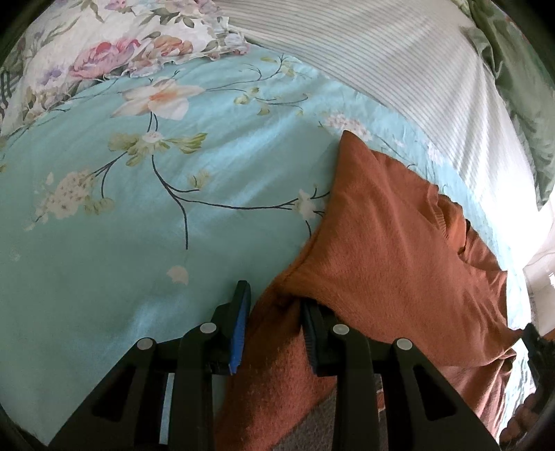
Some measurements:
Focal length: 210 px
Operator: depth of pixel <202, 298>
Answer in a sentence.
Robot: The image puts pixel <202, 298> at a depth of 11.0 cm.
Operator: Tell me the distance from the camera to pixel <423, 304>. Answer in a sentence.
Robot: Along the camera's viewing axis, pixel <423, 304> is 13.9 cm out.
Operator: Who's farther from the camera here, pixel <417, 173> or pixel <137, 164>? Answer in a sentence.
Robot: Comparing pixel <417, 173> with pixel <137, 164>, the object at greater depth is pixel <417, 173>.
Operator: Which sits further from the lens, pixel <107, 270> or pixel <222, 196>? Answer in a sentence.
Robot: Of pixel <222, 196> and pixel <107, 270>, the more distant from the viewpoint is pixel <222, 196>.
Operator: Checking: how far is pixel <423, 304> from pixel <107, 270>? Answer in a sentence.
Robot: The 3D distance between pixel <423, 304> and pixel <107, 270> comes to 22.8 cm.
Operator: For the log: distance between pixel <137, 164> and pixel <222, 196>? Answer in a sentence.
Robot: The actual distance between pixel <137, 164> and pixel <222, 196> is close to 7.3 cm.
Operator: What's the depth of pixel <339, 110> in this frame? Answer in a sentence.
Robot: From where the picture was taken, pixel <339, 110> is about 26.6 cm away.
